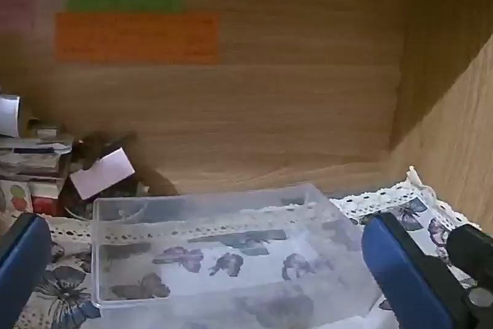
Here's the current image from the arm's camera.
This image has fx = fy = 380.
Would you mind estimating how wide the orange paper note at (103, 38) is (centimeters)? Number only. 6.2
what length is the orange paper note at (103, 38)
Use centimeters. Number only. 20.6
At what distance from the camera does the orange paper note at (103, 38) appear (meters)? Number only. 0.447
